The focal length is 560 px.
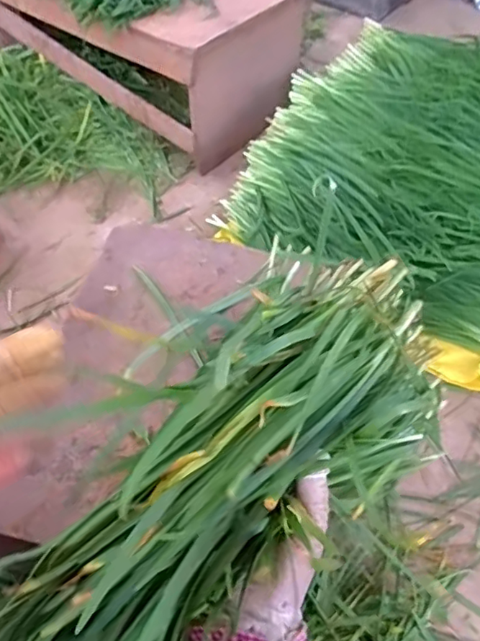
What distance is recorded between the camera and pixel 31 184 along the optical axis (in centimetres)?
117.6

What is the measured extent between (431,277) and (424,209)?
108 mm

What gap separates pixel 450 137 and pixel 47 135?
78.9cm

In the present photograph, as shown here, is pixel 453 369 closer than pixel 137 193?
Yes

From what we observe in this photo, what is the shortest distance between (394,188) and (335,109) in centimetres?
23.7

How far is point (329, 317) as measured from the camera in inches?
14.69

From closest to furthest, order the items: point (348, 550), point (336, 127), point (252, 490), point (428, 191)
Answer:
point (252, 490)
point (348, 550)
point (428, 191)
point (336, 127)

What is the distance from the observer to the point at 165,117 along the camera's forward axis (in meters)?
1.144

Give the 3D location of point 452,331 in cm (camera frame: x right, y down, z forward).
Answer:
(35.6, 2.2, 91.8)

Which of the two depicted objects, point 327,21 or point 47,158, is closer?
point 47,158

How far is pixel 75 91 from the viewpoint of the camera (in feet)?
4.138

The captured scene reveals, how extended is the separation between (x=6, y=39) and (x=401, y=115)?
0.874 m

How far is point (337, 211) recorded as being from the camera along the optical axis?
3.143 ft

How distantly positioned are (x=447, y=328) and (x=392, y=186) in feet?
0.817

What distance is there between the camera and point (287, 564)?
330 mm

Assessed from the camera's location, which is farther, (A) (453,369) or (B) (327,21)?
(B) (327,21)

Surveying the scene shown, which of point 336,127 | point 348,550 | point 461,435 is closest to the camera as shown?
point 348,550

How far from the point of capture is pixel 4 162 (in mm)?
1154

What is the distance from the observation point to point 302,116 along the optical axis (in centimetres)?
108.0

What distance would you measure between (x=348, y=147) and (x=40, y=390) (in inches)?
31.37

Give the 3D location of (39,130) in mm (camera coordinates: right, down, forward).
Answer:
(-403, -376, 1223)

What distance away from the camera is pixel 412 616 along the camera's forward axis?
644 mm

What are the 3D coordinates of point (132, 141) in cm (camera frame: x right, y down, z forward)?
(-22.0, -36.3, 124.2)
